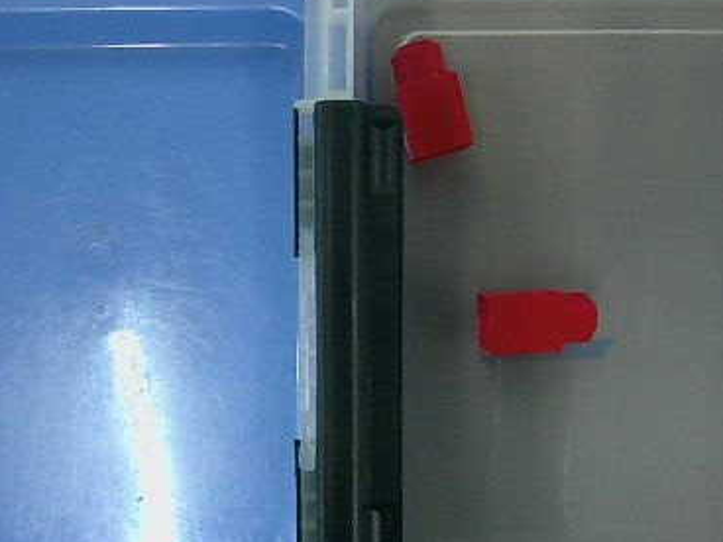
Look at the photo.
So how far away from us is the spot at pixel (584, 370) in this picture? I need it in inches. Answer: 20
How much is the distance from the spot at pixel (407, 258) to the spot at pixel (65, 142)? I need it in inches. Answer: 8
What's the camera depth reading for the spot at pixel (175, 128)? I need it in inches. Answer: 19
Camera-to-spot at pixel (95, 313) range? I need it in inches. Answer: 19
